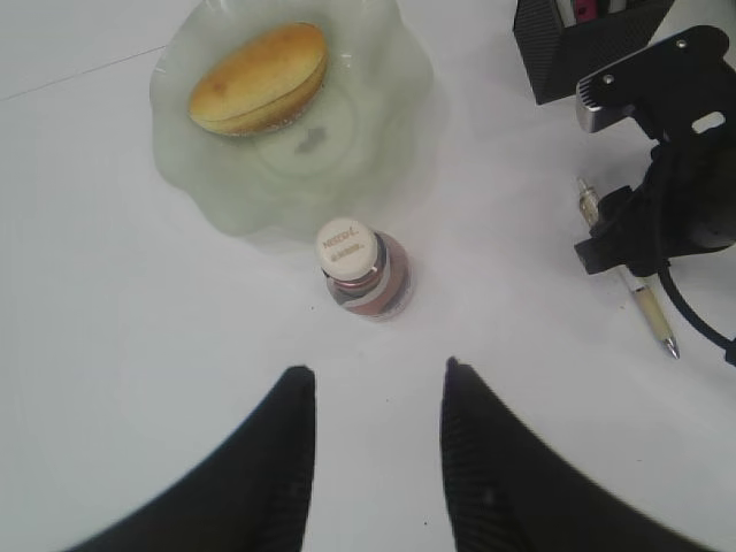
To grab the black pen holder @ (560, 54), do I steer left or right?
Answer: The black pen holder @ (560, 54)? right.
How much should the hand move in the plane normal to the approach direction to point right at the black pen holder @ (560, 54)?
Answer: Shift 4.9 inches to the right and 2.4 inches up.
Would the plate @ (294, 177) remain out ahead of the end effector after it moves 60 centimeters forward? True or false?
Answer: False.
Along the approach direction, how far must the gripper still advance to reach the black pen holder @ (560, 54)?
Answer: Something like 12.1 inches.
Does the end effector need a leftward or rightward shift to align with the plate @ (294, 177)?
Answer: left
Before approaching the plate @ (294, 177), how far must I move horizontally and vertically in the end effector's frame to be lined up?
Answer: In the end effector's frame, pointing the fingers straight at the plate @ (294, 177) calls for a shift of 2.6 inches to the left and 1.4 inches down.
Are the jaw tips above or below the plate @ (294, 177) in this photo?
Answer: In the photo, the jaw tips are below the plate @ (294, 177).
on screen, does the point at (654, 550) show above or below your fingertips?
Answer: In the image, the point at (654, 550) is below the fingertips.
